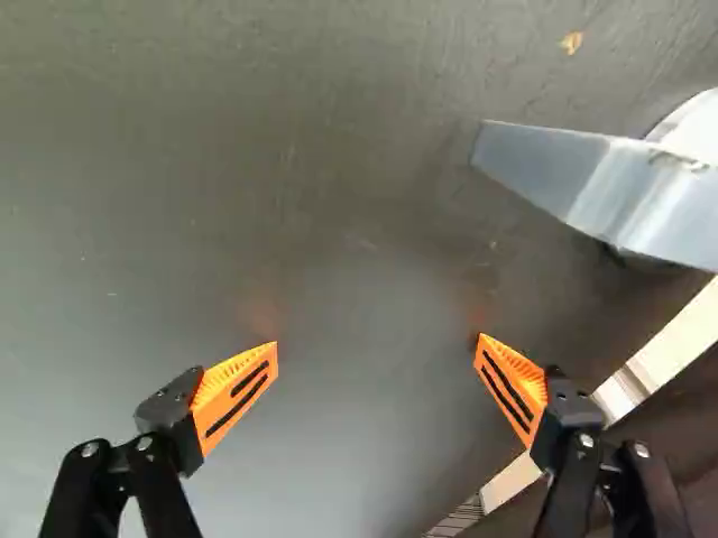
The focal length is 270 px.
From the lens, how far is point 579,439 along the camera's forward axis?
102mm

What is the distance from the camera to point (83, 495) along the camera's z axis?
0.263ft

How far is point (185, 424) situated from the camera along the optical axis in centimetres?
10.7

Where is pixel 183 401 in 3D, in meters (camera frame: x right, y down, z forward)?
(-0.077, 0.050, 0.111)

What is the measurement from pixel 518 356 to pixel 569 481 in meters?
0.068

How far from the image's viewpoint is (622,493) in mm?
99

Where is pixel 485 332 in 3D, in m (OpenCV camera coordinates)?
(0.076, 0.033, 0.174)

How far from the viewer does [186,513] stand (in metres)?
0.079

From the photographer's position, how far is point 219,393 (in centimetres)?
12.5

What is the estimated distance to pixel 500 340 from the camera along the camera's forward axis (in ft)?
0.585

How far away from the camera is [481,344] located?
0.579 feet

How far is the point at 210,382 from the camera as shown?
12.8 cm

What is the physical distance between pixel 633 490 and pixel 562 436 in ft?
0.081

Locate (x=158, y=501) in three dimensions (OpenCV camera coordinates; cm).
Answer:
(-6.6, 7.0, 8.3)

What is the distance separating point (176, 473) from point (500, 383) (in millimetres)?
154
